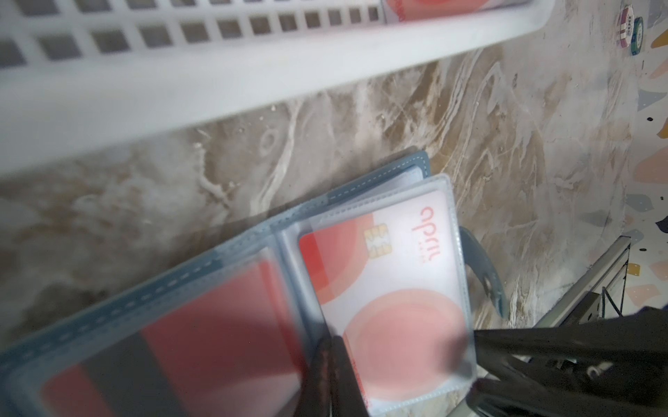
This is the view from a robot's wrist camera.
> distance camera the spot at 561,175
I'd say 0.219 m.
> Estimate, in the real 3D scene, the distance from the spot at 279,205 to the spot at 411,329.
Roughly 0.071 m in a straight line.
> What is the depth value of the spot at 411,329?
The depth is 0.096 m.
> Depth estimate for the spot at 366,114, please.
I'd say 0.098 m.
